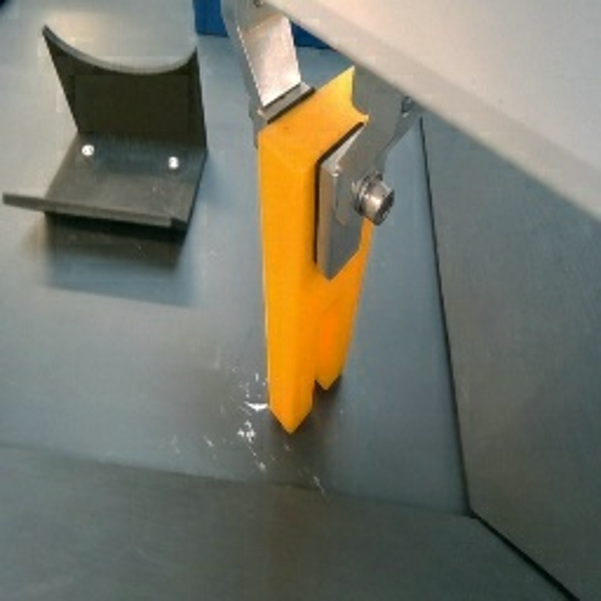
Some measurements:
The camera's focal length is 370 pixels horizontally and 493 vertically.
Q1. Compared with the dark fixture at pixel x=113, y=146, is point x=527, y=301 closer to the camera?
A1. yes

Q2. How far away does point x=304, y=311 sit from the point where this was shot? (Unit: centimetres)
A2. 17.2

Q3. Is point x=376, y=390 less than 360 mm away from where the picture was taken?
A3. yes

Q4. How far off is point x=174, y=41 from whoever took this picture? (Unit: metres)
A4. 0.422

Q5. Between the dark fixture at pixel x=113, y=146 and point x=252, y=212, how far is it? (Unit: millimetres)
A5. 135

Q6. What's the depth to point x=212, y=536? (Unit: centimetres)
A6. 17.3

